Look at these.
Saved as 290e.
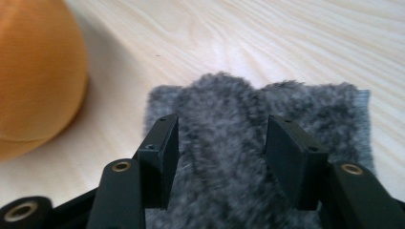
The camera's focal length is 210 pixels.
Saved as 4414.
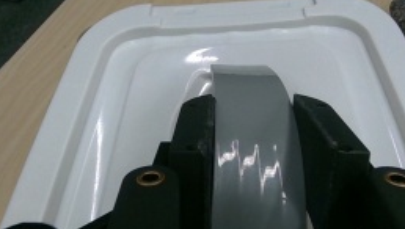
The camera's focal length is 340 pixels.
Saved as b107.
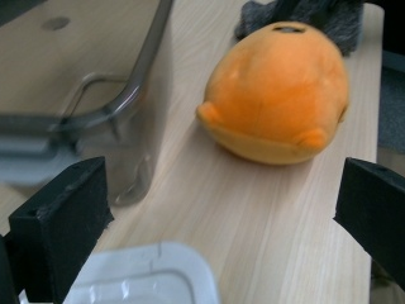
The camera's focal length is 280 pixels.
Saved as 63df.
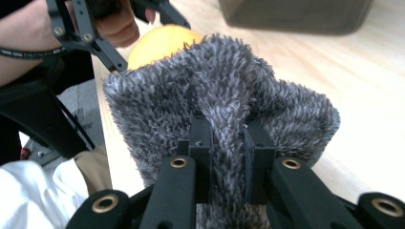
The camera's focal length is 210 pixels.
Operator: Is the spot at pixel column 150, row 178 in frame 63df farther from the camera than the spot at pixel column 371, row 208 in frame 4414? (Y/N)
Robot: Y
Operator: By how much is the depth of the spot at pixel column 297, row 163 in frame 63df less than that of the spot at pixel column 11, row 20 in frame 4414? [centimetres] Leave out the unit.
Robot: 151.5
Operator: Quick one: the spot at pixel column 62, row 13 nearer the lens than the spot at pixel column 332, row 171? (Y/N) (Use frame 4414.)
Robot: N
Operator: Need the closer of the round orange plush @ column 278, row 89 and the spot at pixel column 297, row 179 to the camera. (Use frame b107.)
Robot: round orange plush @ column 278, row 89
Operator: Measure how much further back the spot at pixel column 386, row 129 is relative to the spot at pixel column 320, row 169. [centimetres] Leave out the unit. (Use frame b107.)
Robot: 89.6
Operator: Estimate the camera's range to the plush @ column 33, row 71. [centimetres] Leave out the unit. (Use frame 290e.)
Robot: 11.1
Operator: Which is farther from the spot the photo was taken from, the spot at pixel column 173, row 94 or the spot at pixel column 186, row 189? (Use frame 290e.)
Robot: spot at pixel column 173, row 94
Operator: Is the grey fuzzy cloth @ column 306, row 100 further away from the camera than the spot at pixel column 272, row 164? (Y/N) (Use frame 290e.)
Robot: Y
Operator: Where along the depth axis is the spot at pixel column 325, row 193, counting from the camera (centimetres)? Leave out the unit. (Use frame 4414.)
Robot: 7.7
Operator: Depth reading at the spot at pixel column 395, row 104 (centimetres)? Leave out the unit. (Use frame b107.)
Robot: 125.6
